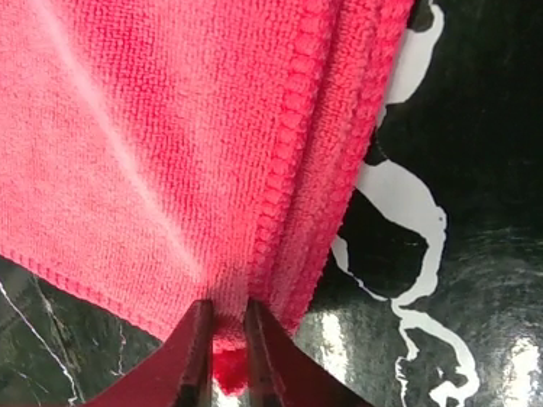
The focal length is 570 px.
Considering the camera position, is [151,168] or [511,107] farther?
[151,168]

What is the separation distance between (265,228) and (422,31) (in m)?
0.05

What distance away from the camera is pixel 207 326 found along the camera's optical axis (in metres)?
0.13

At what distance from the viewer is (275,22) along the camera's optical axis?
10.9 cm

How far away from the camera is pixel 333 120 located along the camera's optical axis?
0.372ft

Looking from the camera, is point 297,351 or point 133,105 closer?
point 297,351

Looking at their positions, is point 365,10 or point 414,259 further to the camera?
point 414,259

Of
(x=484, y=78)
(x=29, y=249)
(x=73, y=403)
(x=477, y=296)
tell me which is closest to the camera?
(x=484, y=78)

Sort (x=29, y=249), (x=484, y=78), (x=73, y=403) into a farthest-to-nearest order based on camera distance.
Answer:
(x=73, y=403) → (x=29, y=249) → (x=484, y=78)

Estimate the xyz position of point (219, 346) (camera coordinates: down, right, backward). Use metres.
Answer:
(0.038, -0.014, -0.147)

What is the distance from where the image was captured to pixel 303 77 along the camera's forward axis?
0.11m

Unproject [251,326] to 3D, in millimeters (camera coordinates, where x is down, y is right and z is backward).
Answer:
(29, -5, -130)

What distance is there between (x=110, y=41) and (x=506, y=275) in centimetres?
9.6

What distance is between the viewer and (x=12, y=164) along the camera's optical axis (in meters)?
0.16

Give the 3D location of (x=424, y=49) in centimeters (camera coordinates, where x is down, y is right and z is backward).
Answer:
(-2.7, 2.7, -10.3)

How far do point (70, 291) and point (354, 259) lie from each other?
0.09 metres

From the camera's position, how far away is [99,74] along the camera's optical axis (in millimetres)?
126

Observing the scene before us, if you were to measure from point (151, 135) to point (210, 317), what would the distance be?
46 millimetres

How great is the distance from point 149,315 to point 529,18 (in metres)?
0.12

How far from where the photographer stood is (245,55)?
114 millimetres

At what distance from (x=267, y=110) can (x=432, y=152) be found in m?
0.03

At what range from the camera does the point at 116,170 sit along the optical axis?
0.470ft

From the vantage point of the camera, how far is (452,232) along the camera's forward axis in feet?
0.39
